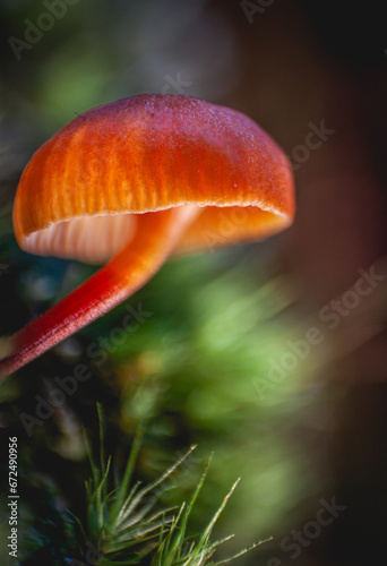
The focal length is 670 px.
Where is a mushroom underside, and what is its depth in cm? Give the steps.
Pixel: (126, 225)
Edge pixels: (22, 243), (286, 221)
Apparent span = sqrt((286 - 22)**2 + (243 - 221)**2) = 265 px
Actual span ~ 2.2 cm
Distance = focal length * actual span / apparent span = 670 * 2.2 / 265 = 5.6 cm
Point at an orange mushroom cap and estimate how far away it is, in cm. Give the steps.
Pixel: (152, 178)
Edge pixels: (16, 196), (287, 164)
Apparent span = sqrt((287 - 16)**2 + (196 - 164)**2) = 273 px
Actual span ~ 1.7 cm
Distance = focal length * actual span / apparent span = 670 * 1.7 / 273 = 4.2 cm
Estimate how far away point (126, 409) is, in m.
0.043
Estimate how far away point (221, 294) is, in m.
0.049
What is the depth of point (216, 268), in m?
0.051
